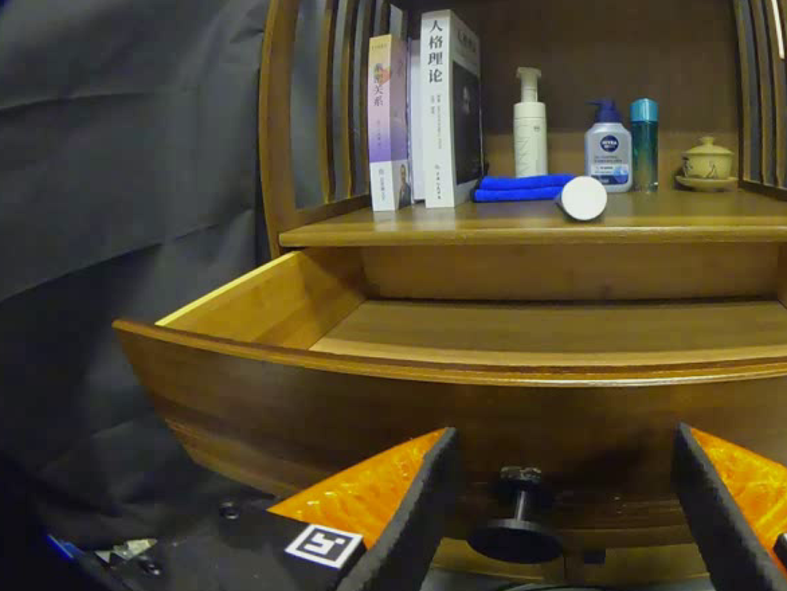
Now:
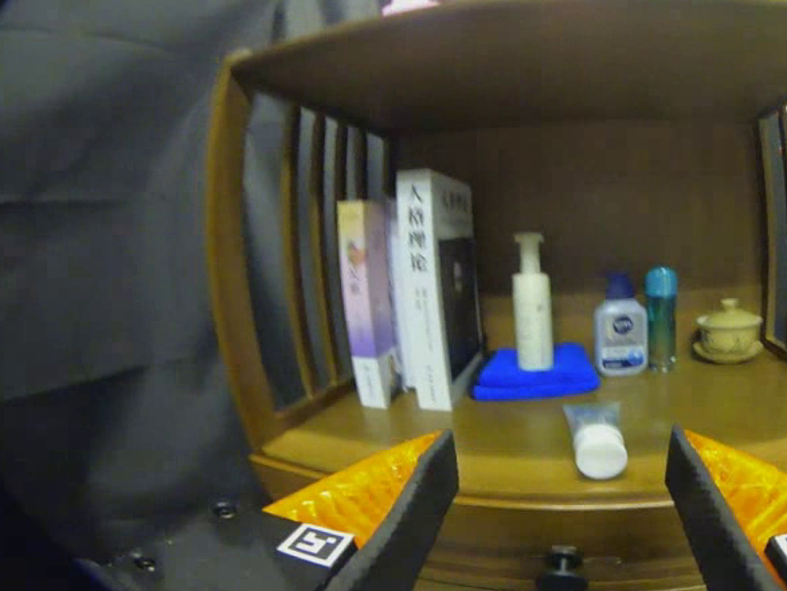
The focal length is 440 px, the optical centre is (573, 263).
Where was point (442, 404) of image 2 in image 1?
[446, 201]
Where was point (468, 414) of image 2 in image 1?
[469, 210]
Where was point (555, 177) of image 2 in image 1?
[553, 38]
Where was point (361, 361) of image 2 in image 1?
[377, 166]
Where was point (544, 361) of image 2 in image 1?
[540, 171]
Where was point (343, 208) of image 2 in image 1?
[373, 42]
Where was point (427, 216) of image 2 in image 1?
[445, 42]
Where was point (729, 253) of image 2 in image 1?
[708, 105]
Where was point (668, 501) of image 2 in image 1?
[640, 235]
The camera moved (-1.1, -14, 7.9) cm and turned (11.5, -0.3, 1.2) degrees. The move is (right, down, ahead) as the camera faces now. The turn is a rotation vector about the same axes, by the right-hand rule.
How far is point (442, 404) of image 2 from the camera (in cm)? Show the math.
Match in image 1: (446, 201)
Lens distortion: too large to triangulate
Depth by eye ~ 40.1 cm
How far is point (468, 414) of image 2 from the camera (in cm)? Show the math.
Match in image 1: (469, 210)
Lens distortion: too large to triangulate
Depth by eye ~ 39.4 cm
